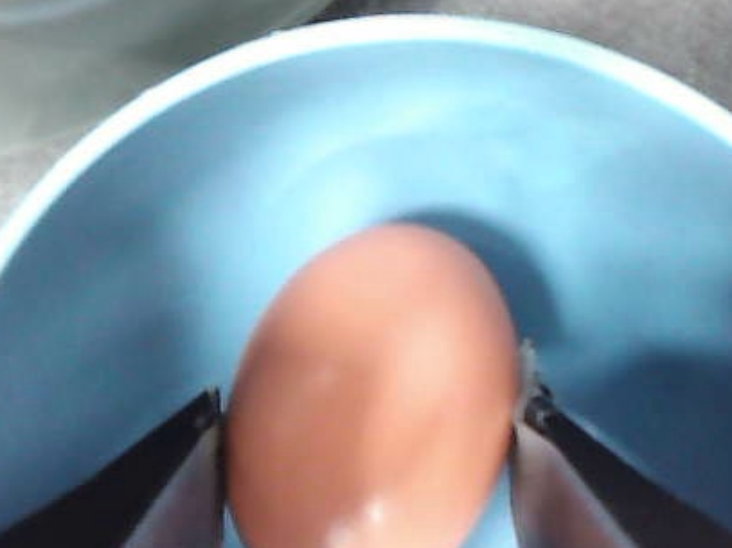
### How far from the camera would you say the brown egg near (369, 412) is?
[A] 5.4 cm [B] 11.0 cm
[B]

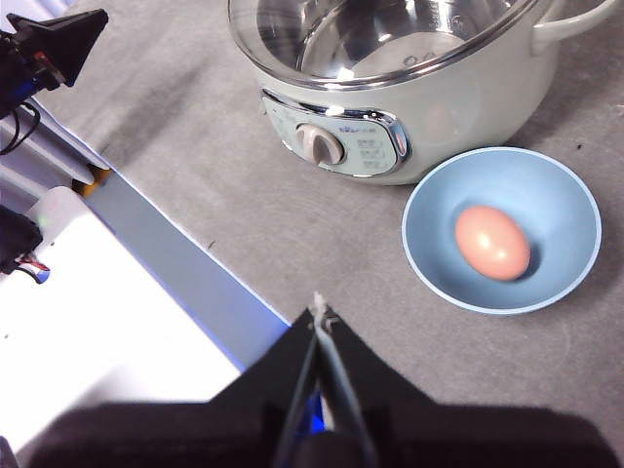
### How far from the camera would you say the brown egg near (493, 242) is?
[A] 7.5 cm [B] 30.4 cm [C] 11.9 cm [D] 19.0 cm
[B]

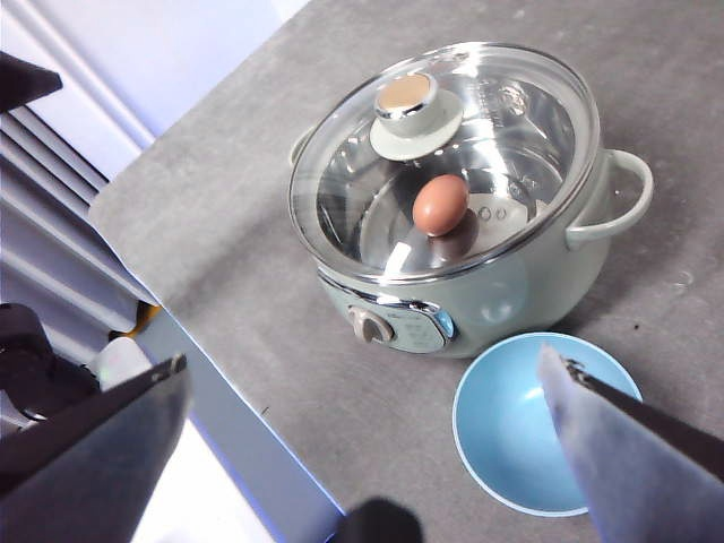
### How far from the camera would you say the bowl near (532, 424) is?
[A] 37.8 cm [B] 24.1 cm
[A]

